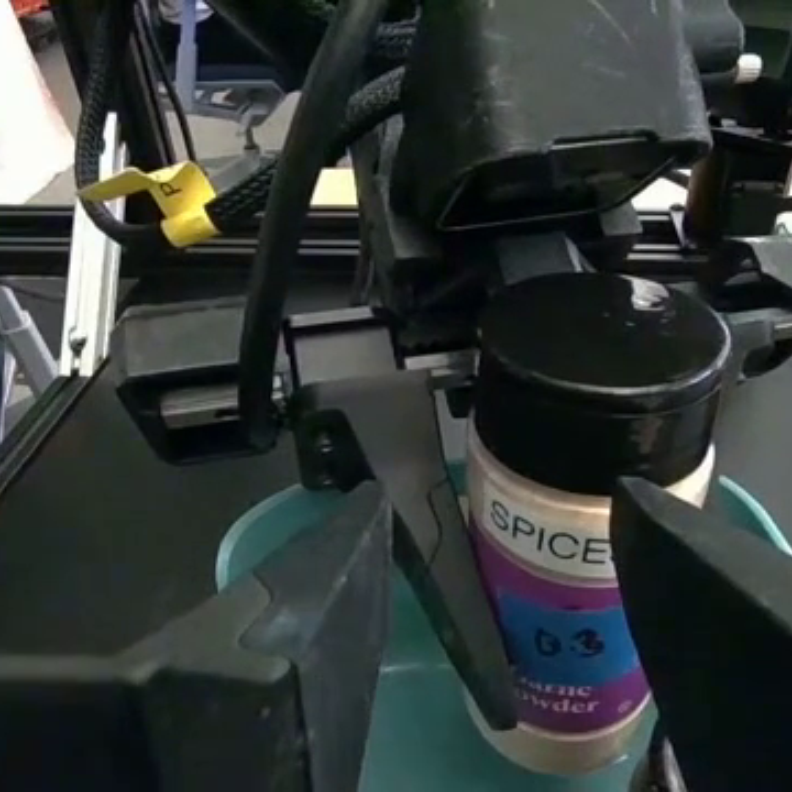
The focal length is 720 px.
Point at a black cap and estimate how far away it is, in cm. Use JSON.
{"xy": [601, 364], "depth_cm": 12.2}
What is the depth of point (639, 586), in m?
0.09
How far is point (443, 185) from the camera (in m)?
0.13
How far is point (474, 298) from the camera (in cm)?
16.9
